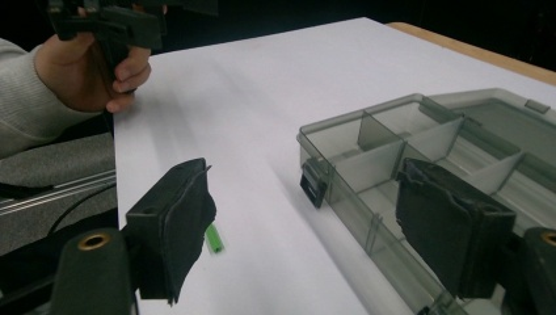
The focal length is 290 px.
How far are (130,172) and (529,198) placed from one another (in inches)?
12.84

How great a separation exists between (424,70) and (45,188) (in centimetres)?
138.5

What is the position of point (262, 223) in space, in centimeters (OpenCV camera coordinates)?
(-1.1, 4.9, 21.1)

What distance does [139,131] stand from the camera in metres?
0.303

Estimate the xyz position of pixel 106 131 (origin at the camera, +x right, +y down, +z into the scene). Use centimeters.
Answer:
(-87.6, -13.1, 145.6)

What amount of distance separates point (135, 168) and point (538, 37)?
4.592 ft

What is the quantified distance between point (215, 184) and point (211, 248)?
61 millimetres

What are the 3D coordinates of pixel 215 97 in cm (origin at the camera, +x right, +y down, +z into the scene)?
(-7.7, -7.4, 35.4)

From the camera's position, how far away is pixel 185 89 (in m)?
0.371

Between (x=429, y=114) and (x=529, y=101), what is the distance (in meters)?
0.136

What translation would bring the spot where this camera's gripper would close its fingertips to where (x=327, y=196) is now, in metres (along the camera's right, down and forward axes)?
(0.028, 0.023, 0.102)

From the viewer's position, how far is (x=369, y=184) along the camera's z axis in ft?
0.749

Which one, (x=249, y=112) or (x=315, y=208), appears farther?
(x=249, y=112)

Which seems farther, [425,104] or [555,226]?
[425,104]

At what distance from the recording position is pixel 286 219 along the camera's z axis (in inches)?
8.38

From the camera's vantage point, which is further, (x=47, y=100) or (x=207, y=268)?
(x=47, y=100)

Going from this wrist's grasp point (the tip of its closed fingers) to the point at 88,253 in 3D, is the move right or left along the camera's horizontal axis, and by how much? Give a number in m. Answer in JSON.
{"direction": "left", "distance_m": 0.048}

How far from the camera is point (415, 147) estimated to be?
22.6 cm

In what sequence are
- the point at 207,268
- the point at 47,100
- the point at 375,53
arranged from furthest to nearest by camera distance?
the point at 375,53, the point at 47,100, the point at 207,268

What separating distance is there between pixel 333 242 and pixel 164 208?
153mm

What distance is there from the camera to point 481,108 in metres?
0.293

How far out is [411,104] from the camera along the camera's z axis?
0.871 ft

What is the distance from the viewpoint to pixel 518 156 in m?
0.197

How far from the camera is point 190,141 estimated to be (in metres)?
0.289

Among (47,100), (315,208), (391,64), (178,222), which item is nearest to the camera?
(178,222)

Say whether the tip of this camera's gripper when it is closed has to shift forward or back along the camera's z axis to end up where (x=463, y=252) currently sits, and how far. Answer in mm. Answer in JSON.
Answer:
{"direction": "back", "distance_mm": 48}

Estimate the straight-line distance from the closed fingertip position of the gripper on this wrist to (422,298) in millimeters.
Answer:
97
